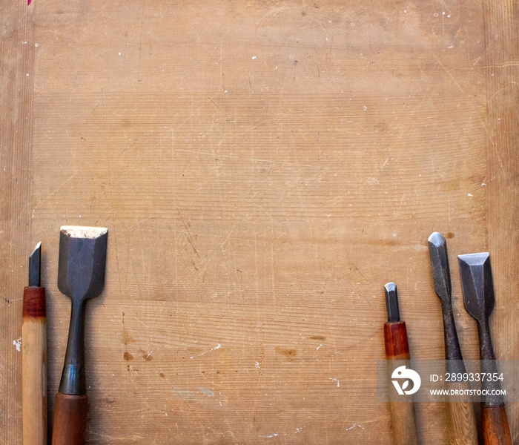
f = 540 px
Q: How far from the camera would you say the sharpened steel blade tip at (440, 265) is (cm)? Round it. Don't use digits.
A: forty-five centimetres
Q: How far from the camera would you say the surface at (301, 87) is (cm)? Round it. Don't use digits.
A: forty-seven centimetres
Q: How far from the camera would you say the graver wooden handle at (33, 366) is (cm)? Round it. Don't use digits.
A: forty-five centimetres
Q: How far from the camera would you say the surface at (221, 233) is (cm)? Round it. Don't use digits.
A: forty-six centimetres
